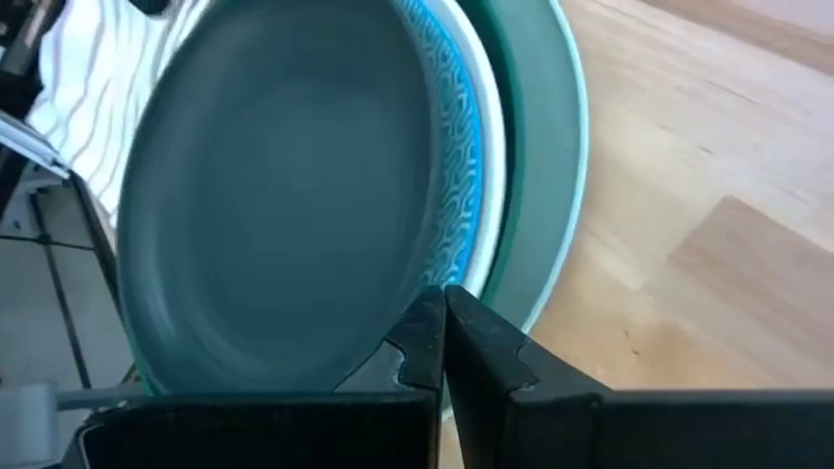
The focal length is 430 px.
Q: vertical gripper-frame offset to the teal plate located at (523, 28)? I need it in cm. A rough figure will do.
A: 7 cm up
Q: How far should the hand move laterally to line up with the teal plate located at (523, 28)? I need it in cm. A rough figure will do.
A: 3 cm right
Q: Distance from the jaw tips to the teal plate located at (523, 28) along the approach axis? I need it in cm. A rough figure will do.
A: 8 cm
